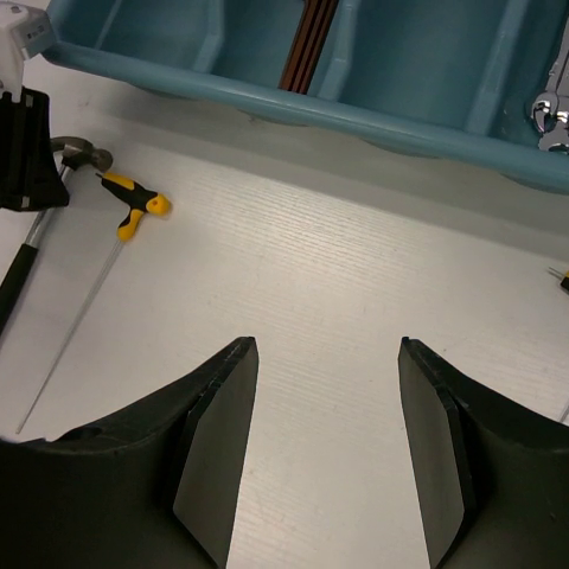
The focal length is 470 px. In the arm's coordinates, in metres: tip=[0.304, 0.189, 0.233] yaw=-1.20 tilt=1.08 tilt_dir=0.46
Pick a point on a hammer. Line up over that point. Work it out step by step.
Hammer: pixel (77, 153)
Going straight down, the gripper lands at: (383, 371)
Error right in the picture ≈ -0.288 m
Error up in the picture ≈ 0.212 m
Picture right, in the arm's axes = (cos(yaw), sin(yaw)) = (cos(-1.20), sin(-1.20)) = (0.362, -0.932)
Picture up, in the arm's axes = (-sin(yaw), cos(yaw)) = (0.932, 0.362)
Move = error right × picture right + error up × picture up = -0.288 × (0.362, -0.932) + 0.212 × (0.932, 0.362) = (0.093, 0.345) m
Target = tip + move = (0.304, 0.189) + (0.093, 0.345) = (0.397, 0.534) m
Distance to move = √(0.093² + 0.345²) = 0.357 m
Lined up before the move (within 0.02 m)? 0.357 ≥ 0.02, so no
